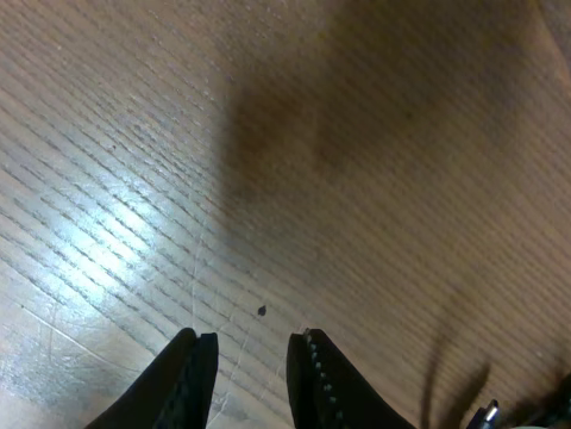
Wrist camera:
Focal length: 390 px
Prompt: Measure the straight-line distance from point 211,26 to point 326,267. Report lengths in centimetres. Tell me briefly.
Response: Just about 10 centimeters.

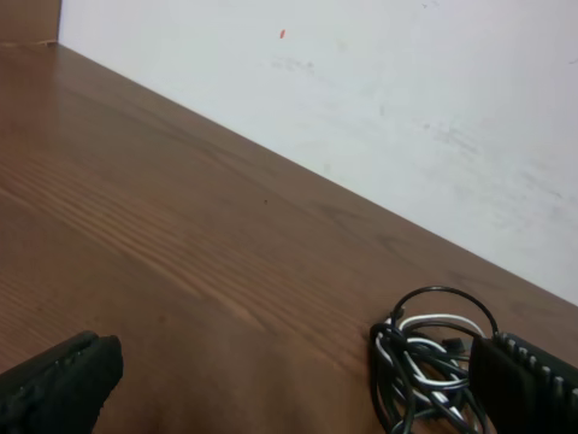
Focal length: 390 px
Prompt: Measure the straight-line distance from point 212,199 to point 81,365. Report lengths in centimetres. Tell me briefly.
Response: Just about 36 centimeters.

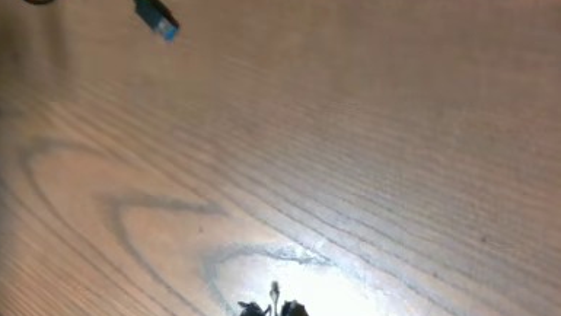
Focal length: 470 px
Prompt: Measure the straight-line distance from point 242,158 to point 111,139. Report lengths in centimetres. Tell me briefly.
Response: Just about 12 centimeters.

